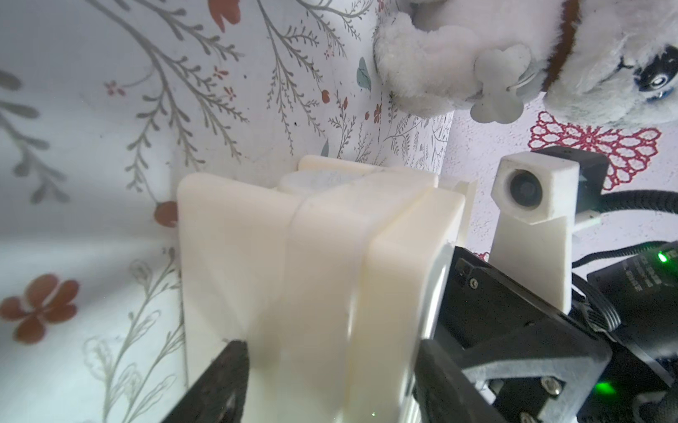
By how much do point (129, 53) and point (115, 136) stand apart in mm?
23

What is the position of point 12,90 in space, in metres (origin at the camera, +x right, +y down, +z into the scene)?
(-0.074, -0.026, 0.061)

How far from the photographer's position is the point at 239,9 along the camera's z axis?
10.5cm

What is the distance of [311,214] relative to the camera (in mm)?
80

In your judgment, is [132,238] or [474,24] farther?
[474,24]

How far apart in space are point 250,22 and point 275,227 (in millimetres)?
84

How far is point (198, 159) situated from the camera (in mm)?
105

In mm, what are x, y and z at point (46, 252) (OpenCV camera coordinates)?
(-77, 10, 74)

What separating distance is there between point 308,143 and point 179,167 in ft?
0.261

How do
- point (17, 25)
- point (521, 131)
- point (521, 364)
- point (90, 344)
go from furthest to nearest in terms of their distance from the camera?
point (521, 131) → point (521, 364) → point (90, 344) → point (17, 25)

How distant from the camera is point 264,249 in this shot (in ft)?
0.282

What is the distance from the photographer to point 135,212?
0.295 ft

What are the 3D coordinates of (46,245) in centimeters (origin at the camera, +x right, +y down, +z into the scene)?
(-7.7, 0.8, 7.4)

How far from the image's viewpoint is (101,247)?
8.5 centimetres

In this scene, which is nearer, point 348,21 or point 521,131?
point 348,21

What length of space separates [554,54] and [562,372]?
0.591 ft

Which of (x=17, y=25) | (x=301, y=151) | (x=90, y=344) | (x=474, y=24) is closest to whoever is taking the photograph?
(x=17, y=25)

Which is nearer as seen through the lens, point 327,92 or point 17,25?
point 17,25

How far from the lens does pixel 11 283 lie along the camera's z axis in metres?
0.070

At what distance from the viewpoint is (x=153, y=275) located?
10.2cm

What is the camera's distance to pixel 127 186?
0.086 m

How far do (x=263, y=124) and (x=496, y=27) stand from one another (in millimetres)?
176
